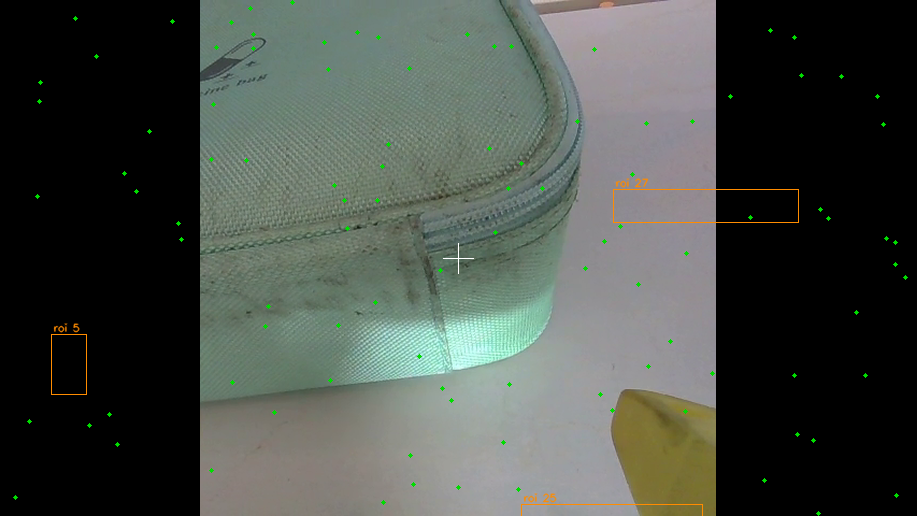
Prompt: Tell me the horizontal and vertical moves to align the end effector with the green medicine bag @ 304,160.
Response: You'd go 2.9 centimeters to the left and 4.3 centimeters up.

